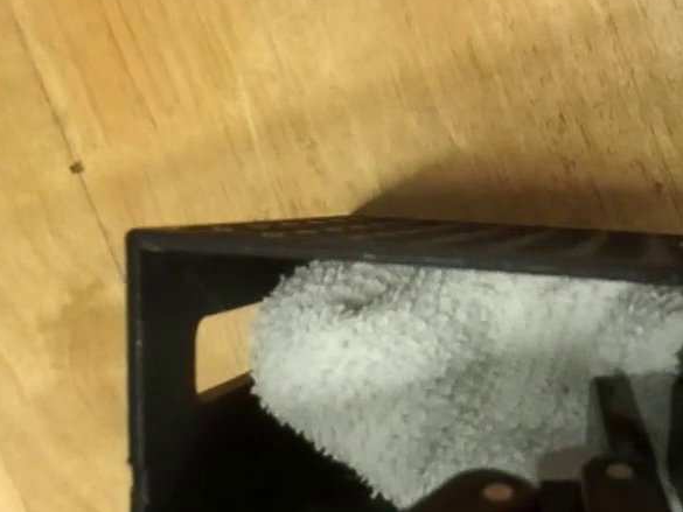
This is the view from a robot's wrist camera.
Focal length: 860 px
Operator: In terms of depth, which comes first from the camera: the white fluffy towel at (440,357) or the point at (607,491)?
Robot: the point at (607,491)
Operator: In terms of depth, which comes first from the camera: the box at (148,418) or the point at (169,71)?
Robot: the box at (148,418)
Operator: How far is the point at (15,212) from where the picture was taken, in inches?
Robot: 13.8 inches
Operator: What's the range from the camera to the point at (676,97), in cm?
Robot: 26.6 centimetres
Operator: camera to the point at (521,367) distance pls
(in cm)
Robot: 17.0 centimetres
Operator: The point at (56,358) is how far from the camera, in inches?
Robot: 13.8 inches
